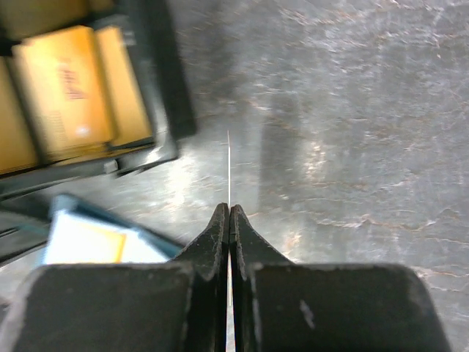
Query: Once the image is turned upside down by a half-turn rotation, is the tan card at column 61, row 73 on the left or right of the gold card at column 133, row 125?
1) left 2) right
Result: 2
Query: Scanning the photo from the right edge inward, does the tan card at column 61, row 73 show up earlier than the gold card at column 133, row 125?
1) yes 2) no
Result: 2
